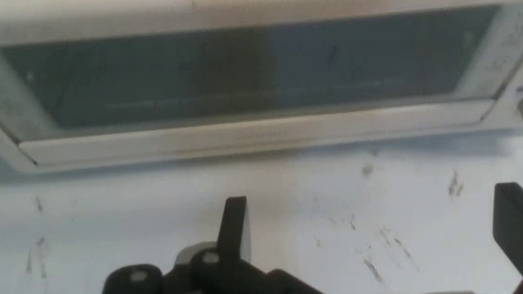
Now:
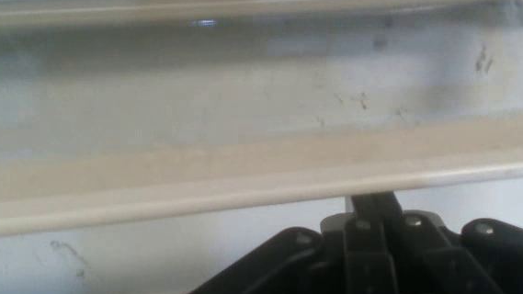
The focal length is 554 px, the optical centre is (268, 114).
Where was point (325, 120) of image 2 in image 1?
[321, 239]
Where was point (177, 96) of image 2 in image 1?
[205, 220]
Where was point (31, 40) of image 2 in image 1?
[98, 178]
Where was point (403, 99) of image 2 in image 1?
[386, 220]
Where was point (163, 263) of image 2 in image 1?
out of view
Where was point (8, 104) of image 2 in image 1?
[81, 229]
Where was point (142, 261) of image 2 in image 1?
out of view
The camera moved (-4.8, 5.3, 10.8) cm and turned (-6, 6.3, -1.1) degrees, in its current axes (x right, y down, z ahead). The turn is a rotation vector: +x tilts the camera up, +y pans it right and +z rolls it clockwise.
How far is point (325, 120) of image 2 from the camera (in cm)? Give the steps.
Same point in image 1: (321, 239)
Lens distortion: small
With the camera's turn undone = (321, 239) rotated by (6, -6.3, 1.1) degrees = (258, 179)
Disparity in x = 258 − 325 = -67 px
Pixels from centre = 258 − 268 = -10 px
Depth = (focal length × move right − pixels from centre × move ahead) / disparity = (554 × (-4.8) − (-10) × 10.8) / (-67) = (-2659.2 − (-108)) / (-67) = -2551.2 / (-67) = 38.1 cm
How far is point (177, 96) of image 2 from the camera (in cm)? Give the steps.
Same point in image 1: (205, 220)
Lens distortion: small
With the camera's turn undone = (205, 220) rotated by (6, -6.3, 1.1) degrees = (142, 160)
Disparity in y = 160 − 96 = 64 px
Pixels from centre = 160 − 114 = 46 px
Depth = (focal length × move down − pixels from centre × move ahead) / disparity = (554 × 5.3 − 46 × 10.8) / 64 = (2936.2 − 496.8) / 64 = 2439.4 / 64 = 38.1 cm
